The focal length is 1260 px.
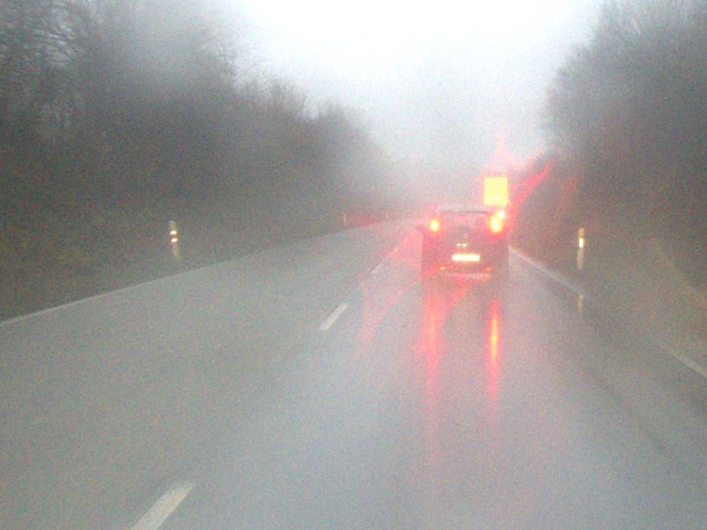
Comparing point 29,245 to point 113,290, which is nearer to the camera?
point 113,290

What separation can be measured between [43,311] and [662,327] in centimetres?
809

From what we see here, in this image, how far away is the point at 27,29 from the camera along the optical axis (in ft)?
101

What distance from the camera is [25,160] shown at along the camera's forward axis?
32.8 m

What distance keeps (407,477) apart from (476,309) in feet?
52.2

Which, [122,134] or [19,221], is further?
[122,134]

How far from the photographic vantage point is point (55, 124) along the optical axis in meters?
37.1

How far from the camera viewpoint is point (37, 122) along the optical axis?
113ft

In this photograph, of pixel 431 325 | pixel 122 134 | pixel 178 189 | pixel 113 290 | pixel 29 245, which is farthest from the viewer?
pixel 178 189

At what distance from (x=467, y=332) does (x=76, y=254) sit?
1111 centimetres

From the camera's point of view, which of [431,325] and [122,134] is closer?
[431,325]

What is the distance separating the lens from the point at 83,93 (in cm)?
3803

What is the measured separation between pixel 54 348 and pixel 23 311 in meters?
4.28

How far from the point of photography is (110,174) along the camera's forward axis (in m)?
40.0

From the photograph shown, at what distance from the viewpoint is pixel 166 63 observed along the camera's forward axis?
45.4m

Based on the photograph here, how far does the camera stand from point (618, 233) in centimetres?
2871

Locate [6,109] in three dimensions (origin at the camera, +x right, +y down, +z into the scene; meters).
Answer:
(-8.23, -3.55, 30.86)

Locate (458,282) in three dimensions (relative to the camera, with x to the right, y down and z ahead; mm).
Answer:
(1909, 296, 23001)

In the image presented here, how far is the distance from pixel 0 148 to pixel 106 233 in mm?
4596

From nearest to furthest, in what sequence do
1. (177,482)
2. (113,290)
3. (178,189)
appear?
(177,482), (113,290), (178,189)

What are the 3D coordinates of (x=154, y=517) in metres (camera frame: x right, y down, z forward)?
(-0.96, 1.16, 6.32)

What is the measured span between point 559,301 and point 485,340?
6.34 meters

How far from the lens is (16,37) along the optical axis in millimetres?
30690
